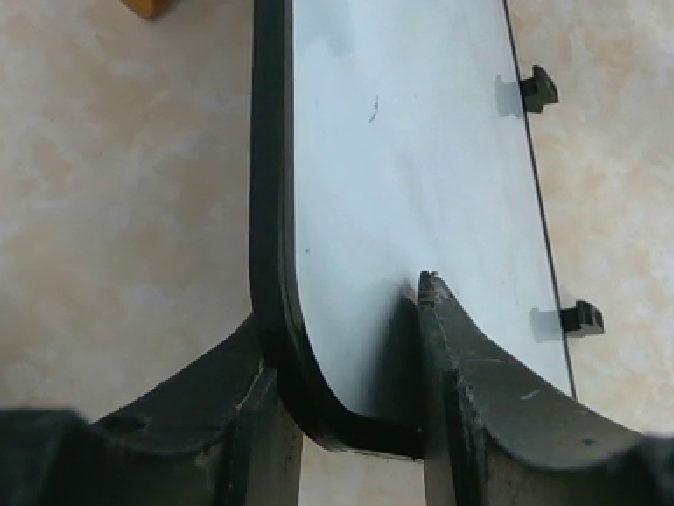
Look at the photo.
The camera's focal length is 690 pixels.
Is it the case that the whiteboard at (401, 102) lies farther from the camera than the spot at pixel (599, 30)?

no

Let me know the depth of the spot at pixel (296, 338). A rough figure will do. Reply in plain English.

Looks like 106 mm.

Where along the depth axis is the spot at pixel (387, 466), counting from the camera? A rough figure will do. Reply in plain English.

Close to 341 mm.

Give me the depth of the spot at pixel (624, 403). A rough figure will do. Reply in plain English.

The depth is 379 mm.

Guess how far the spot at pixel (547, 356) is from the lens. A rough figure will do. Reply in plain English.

The camera is 314 mm from the spot at pixel (547, 356).

